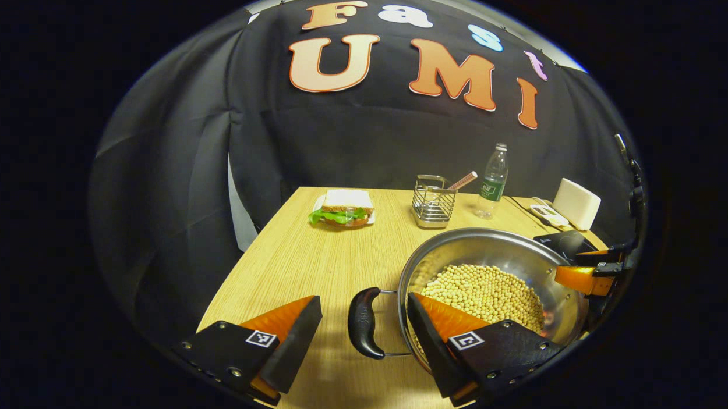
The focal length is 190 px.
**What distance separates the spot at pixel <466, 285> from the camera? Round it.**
Approximately 22 cm.

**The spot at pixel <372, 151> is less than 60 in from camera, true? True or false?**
True.

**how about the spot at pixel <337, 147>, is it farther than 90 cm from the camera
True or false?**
False.

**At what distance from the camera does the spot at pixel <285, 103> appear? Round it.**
Approximately 56 cm.

